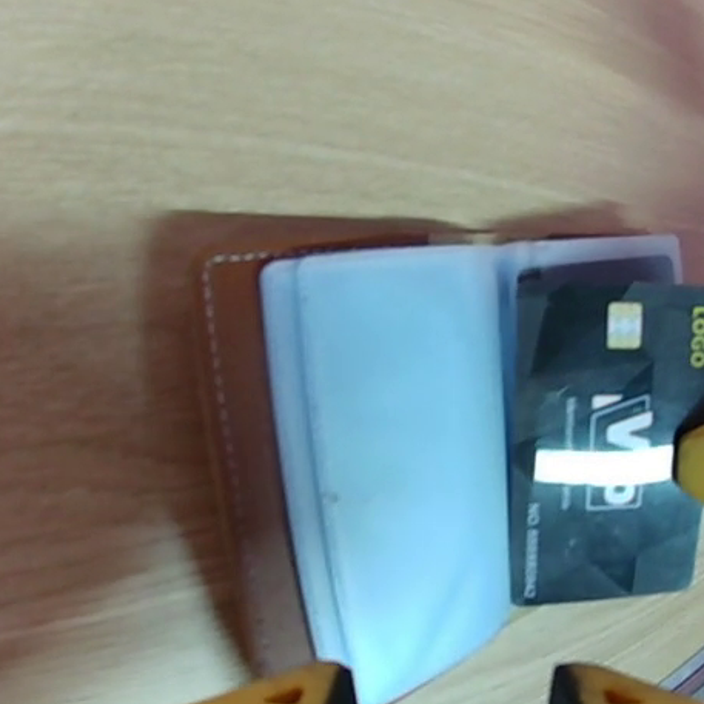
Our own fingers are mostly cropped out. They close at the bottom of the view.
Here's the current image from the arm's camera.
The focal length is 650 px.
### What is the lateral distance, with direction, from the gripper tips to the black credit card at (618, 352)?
The side offset from the fingertips to the black credit card at (618, 352) works out to 1.6 in to the right.

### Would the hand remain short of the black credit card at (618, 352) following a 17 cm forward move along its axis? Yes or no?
No

